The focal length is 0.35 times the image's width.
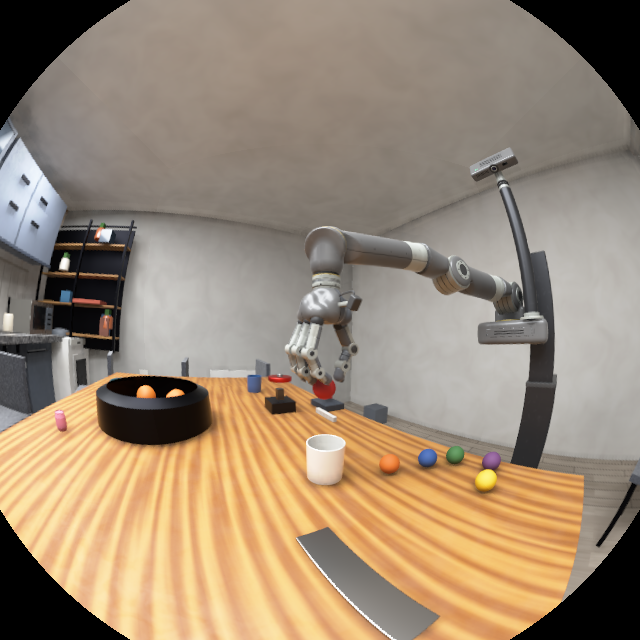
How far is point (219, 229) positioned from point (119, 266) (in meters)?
1.468

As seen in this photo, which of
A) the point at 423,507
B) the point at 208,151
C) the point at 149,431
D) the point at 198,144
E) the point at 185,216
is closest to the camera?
the point at 423,507

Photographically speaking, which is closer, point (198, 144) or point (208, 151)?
point (198, 144)

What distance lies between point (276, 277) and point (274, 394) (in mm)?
2236

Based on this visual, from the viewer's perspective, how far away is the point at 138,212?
2.125m

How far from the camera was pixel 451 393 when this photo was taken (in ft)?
6.880

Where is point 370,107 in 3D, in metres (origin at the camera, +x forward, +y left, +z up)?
(1.070, -0.364, 1.533)

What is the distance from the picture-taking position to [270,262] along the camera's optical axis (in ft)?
10.210

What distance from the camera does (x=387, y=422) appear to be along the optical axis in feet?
8.486

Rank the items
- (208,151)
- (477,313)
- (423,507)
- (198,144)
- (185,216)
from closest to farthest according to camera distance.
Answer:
(423,507) → (198,144) → (208,151) → (477,313) → (185,216)

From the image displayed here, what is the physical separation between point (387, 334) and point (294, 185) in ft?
7.450

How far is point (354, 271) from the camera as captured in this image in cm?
380.8

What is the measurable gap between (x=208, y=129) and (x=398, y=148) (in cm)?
161.7

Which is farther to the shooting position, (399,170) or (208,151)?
(399,170)

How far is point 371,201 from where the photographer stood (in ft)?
7.797

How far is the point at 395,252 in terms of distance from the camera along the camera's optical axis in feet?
1.616

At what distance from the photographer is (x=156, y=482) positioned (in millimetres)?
292

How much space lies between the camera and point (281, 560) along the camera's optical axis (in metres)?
0.181

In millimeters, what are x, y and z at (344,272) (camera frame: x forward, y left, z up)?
(3764, -419, 813)

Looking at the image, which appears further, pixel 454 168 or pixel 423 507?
pixel 454 168

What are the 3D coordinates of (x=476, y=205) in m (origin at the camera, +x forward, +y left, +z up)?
(1.848, -1.751, 1.281)

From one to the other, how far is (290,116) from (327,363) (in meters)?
3.214

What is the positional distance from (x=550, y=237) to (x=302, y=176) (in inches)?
99.51
